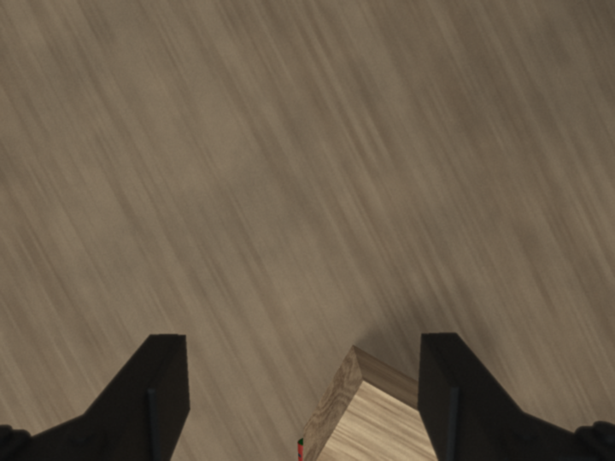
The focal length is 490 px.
**How far into the scene is the spot at (61, 79), counting from the camera in centimeters? Return JSON.**
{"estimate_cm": 29.3}

**Could you estimate how much farther the spot at (202, 364) is from the camera than the cube at (367, 416) in centimeters? Return JSON.**
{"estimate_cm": 6.1}

**depth from camera for the spot at (599, 119)
Measure in centimeters. Return JSON.**
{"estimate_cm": 29.3}

**Is the camera more than 70 cm away from the spot at (325, 67)? Return JSON.**
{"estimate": false}

**Looking at this photo, what's the depth of the spot at (358, 6) in centimeters? Return JSON.**
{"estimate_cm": 29.0}

